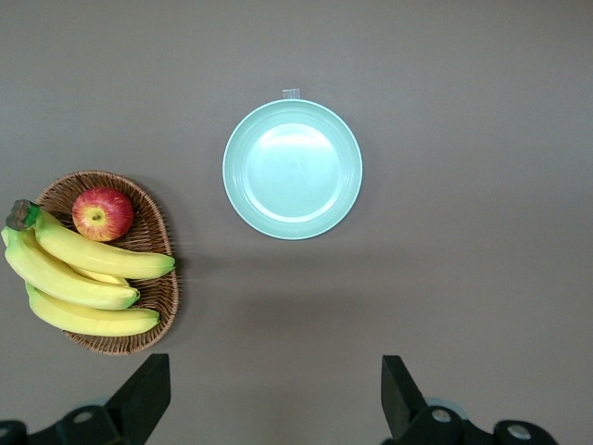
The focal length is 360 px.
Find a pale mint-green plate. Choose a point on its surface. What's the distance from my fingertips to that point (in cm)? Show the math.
Where the fingertips would meet: pixel (276, 362), depth ≈ 16.4 cm
Pale mint-green plate: pixel (293, 161), depth ≈ 52.4 cm
Forward = object depth − fingertip depth = 52.4 − 16.4 = 36.0 cm
Right of the fingertips ≈ 0.1 cm
Down from the fingertips ≈ -15.6 cm
Distance = √(forward² + right² + down²) = √(36.0² + 0.1² + (-15.6)²) = 39.2 cm
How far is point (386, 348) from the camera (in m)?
0.567
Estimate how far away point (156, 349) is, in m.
0.575
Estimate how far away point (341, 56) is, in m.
0.508
